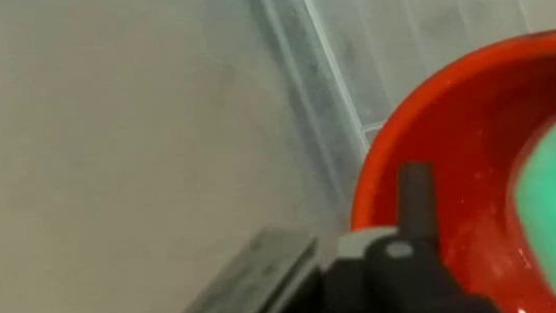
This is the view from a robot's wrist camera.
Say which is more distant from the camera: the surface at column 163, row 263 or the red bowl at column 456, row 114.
surface at column 163, row 263
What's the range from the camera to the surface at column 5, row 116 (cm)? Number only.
23.4
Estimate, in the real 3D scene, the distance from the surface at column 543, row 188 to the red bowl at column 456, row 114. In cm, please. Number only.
3.7
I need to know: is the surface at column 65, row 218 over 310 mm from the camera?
nope
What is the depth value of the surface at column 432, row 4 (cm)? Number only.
25.9
